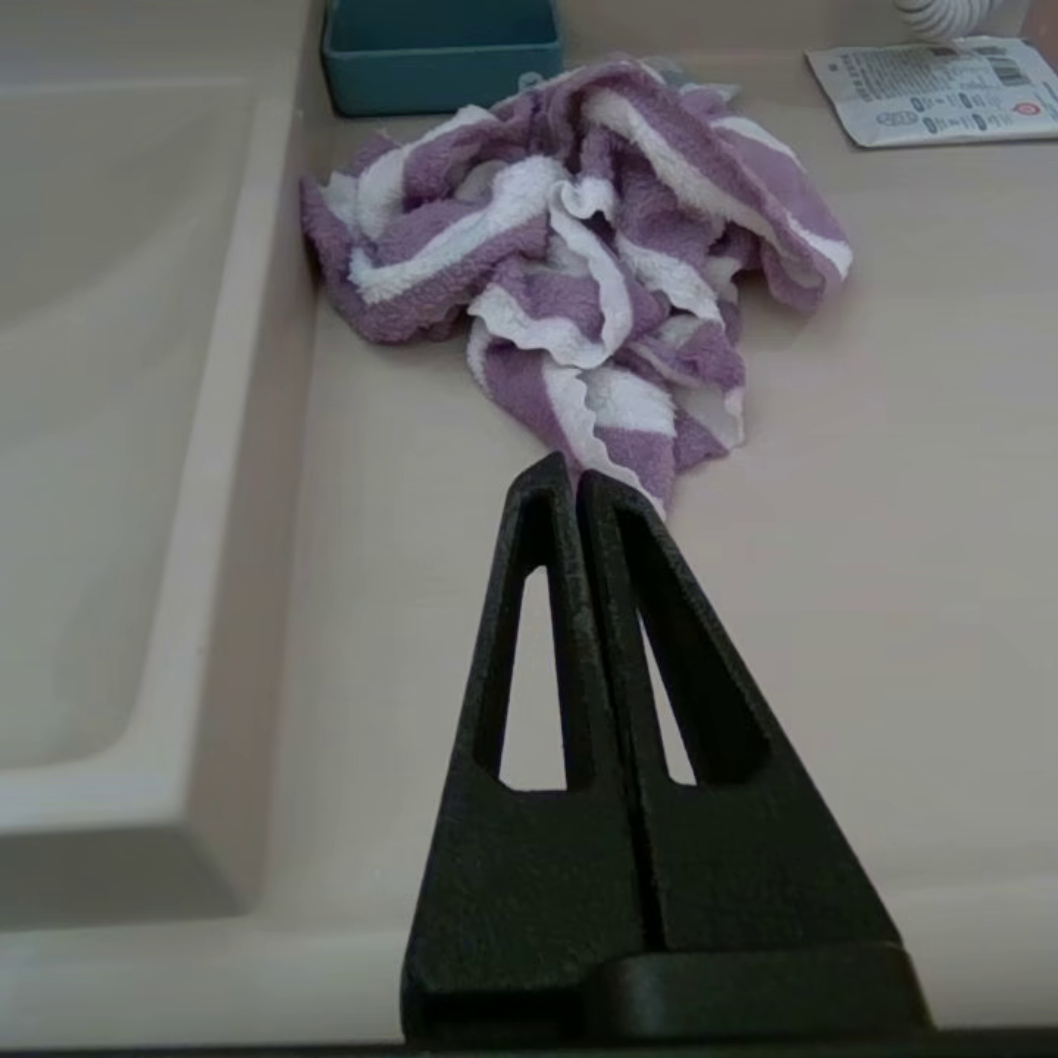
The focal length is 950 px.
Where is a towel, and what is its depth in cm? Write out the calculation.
Position in the image: (565, 222)
Opposite edges: (478, 382), (669, 84)
Size in the image = √((669 - 478)² + (382 - 84)²) = 354 px
Actual size ≈ 12.5 cm
Depth = focal length · actual size / size in the image = 950 · 12.5 / 354 = 33.5 cm
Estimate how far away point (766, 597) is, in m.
0.31
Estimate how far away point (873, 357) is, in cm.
36.7
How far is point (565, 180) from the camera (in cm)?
34.8
